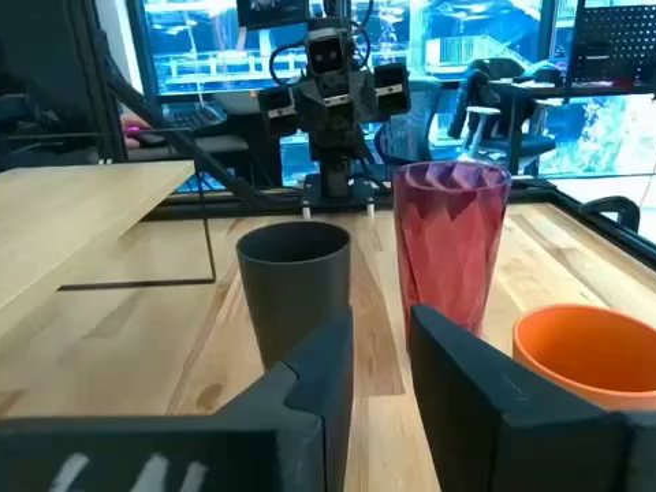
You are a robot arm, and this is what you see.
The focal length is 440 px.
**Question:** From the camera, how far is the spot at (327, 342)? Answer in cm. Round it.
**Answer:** The spot at (327, 342) sits about 8 centimetres away.

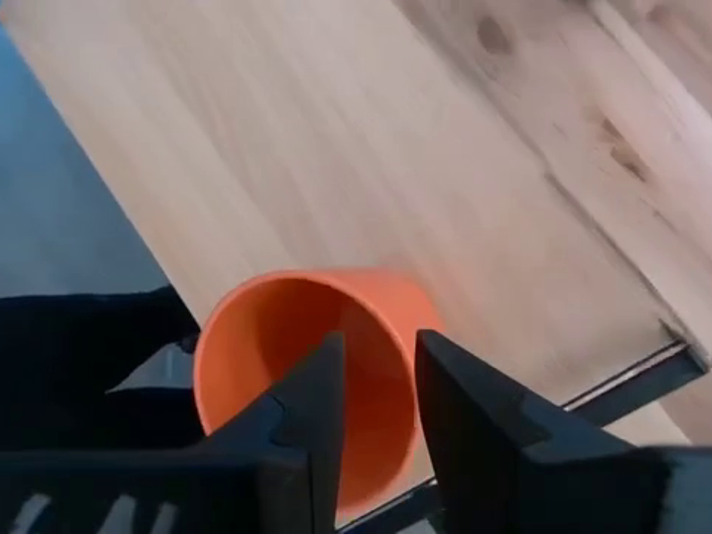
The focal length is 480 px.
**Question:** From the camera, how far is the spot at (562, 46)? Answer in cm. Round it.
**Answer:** The spot at (562, 46) sits about 34 centimetres away.

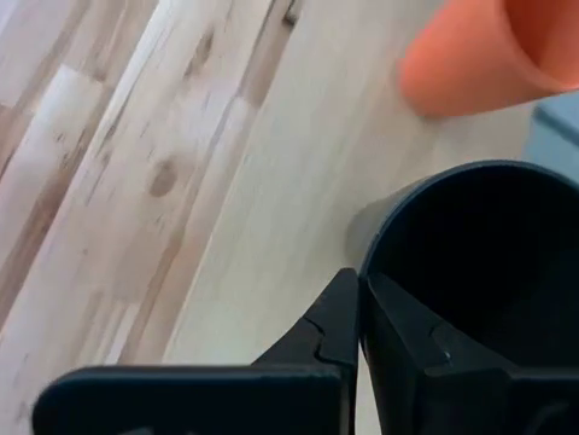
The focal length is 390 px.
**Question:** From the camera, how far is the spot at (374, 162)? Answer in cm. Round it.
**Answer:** The spot at (374, 162) sits about 26 centimetres away.

